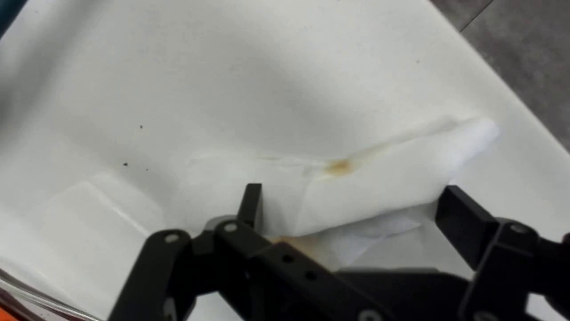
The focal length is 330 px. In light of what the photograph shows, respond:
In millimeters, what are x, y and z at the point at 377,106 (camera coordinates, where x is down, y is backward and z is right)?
(-28, -166, 46)

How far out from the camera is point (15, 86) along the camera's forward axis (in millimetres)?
183

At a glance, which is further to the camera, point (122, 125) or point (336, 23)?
point (122, 125)

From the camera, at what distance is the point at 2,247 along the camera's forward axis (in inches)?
8.76

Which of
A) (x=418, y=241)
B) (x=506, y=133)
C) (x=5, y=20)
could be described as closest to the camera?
(x=5, y=20)

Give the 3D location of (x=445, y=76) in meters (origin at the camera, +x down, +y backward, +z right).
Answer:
(-0.041, -0.159, 0.077)

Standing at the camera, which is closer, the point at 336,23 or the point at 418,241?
the point at 336,23

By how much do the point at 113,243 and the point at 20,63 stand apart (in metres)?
0.116

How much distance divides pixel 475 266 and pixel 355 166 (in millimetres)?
71

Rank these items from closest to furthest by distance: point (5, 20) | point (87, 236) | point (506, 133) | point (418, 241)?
point (5, 20) → point (506, 133) → point (418, 241) → point (87, 236)

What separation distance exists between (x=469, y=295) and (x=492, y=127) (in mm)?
116

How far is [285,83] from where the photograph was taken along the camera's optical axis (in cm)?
16.7

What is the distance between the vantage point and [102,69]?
6.87 inches

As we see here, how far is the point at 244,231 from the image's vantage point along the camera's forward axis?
11.2 cm

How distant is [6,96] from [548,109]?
100.9 cm

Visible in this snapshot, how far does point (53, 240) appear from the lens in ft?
0.710

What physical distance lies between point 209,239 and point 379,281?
5.8 centimetres

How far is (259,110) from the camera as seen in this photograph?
0.568ft

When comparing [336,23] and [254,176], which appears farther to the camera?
[254,176]

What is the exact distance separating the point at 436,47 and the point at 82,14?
17.6cm

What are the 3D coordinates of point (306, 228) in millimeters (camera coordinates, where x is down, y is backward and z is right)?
(36, -178, 10)

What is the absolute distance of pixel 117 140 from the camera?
188mm

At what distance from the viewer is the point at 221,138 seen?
18.1cm
